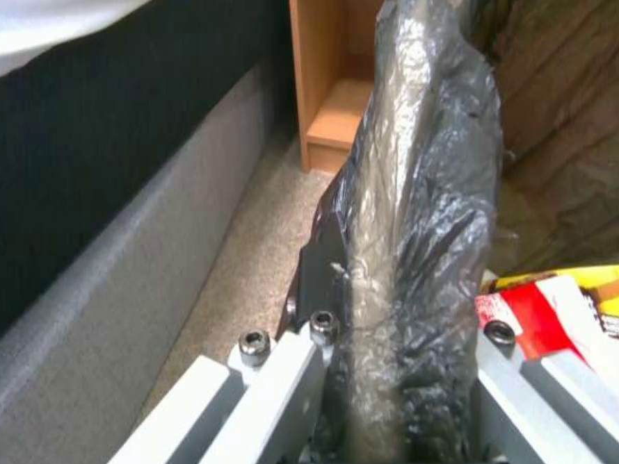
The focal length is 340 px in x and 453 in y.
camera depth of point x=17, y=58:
23.5 cm
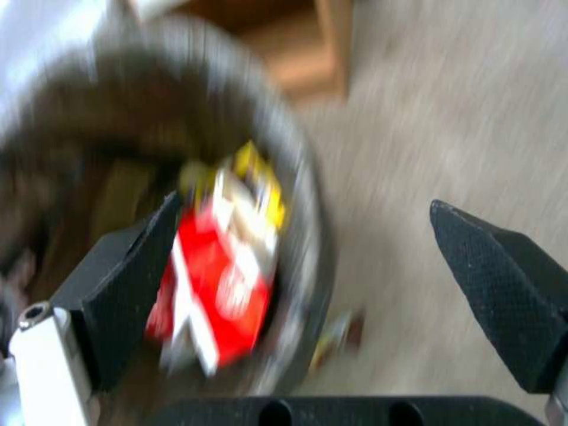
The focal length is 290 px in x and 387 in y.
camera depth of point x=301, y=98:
62.3 cm
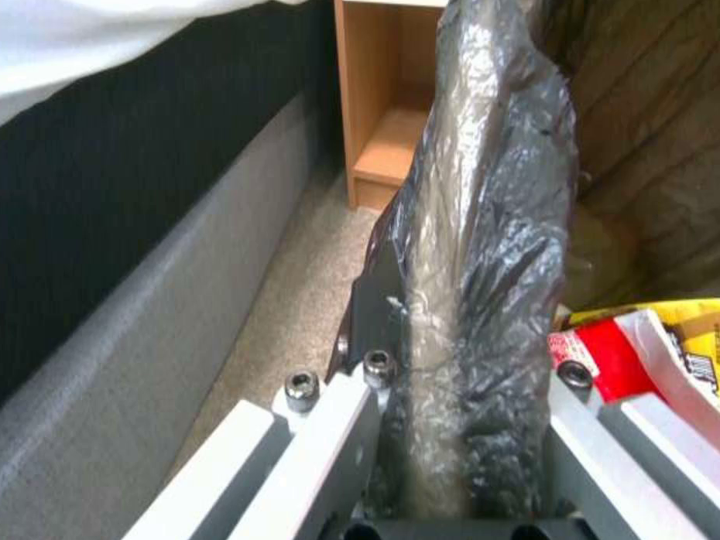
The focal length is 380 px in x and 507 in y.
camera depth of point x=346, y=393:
9.4 cm
